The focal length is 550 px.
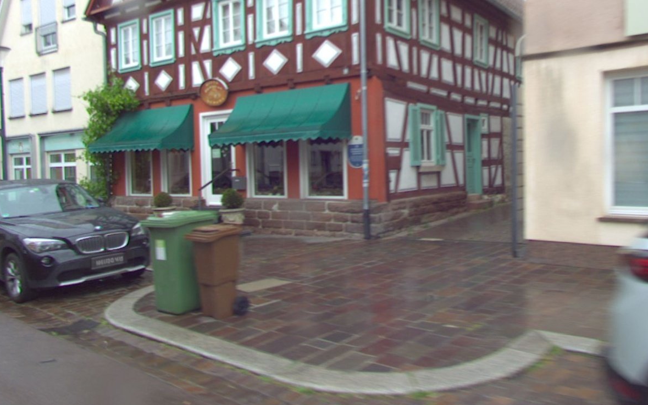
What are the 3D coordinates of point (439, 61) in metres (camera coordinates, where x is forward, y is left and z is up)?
(13.07, -2.83, 3.32)

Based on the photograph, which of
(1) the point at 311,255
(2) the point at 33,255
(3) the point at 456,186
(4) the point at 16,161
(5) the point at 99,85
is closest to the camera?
(2) the point at 33,255

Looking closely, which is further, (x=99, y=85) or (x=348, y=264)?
(x=99, y=85)

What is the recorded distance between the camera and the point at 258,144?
44.1 feet

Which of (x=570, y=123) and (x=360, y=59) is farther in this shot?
(x=360, y=59)

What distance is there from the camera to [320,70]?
447 inches

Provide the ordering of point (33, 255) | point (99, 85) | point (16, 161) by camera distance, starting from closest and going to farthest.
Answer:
point (33, 255) < point (99, 85) < point (16, 161)

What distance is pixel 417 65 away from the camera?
1216cm

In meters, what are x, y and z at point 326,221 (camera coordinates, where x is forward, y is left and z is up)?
(11.45, -0.06, -0.37)

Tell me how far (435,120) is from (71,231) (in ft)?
27.9

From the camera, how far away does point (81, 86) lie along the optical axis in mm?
18513

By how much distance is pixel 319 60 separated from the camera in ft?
37.3

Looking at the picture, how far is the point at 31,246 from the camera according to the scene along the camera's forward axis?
711 cm

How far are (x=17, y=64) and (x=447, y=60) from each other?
16.5 metres

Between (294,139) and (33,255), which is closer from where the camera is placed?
(33,255)

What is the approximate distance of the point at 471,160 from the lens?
15053 millimetres

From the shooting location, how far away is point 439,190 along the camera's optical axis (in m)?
13.1

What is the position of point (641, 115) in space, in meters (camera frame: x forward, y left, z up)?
(6.74, -4.05, 1.08)

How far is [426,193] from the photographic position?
41.1ft

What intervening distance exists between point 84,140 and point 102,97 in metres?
3.56

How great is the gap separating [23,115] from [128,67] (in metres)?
7.95

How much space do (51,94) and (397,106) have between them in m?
14.0

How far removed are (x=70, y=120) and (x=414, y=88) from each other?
1276 cm
